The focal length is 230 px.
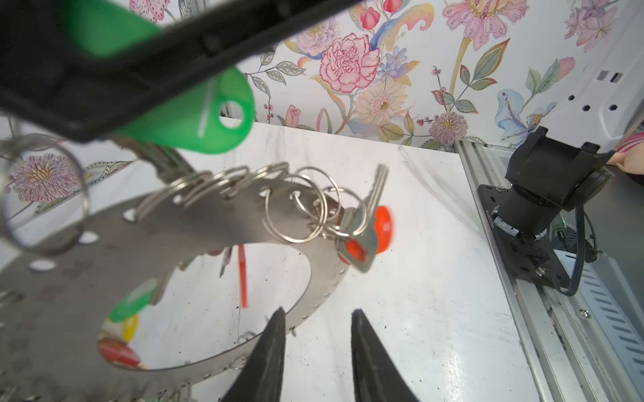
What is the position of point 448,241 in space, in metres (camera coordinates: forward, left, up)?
(0.348, -0.200, -0.067)

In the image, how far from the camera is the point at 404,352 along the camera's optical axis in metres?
0.235

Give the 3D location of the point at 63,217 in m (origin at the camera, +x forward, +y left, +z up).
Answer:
(0.375, 0.424, -0.035)

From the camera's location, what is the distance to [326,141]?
597 millimetres

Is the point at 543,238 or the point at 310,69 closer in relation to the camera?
the point at 543,238

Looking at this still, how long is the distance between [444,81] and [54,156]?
827 millimetres

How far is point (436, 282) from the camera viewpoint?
0.969 ft

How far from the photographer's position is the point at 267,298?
27.6 cm

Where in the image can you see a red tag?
[383,222]

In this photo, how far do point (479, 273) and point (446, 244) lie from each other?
5.3 cm

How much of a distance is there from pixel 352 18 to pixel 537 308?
61.8 cm

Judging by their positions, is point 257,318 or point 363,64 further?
point 363,64

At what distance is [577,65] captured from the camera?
1.544ft

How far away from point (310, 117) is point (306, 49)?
0.173m

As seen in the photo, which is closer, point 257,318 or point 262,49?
point 262,49

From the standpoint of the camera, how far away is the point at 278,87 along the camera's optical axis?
69.0cm

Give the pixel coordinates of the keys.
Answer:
[376,191]

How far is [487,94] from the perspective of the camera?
0.542 m

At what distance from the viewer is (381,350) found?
7.1 centimetres
